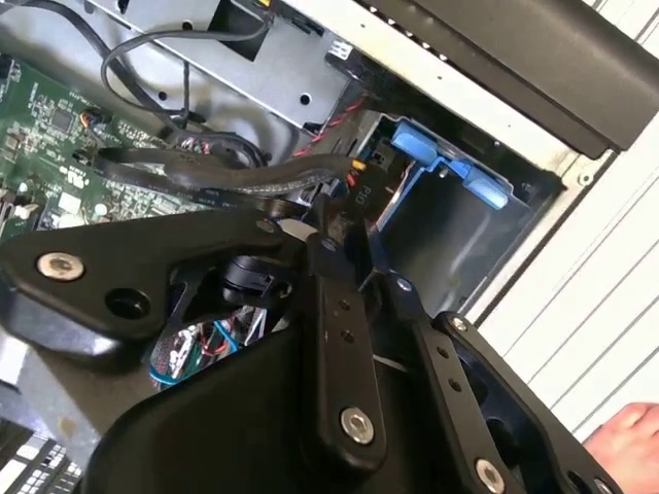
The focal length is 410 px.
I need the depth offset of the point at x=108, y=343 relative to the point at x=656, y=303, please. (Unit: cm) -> -27.6 centimeters.
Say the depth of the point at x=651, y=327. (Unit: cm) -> 34.8 centimeters.
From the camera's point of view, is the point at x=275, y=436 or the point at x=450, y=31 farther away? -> The point at x=450, y=31.
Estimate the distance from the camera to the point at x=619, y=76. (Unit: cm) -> 12.7 centimeters.
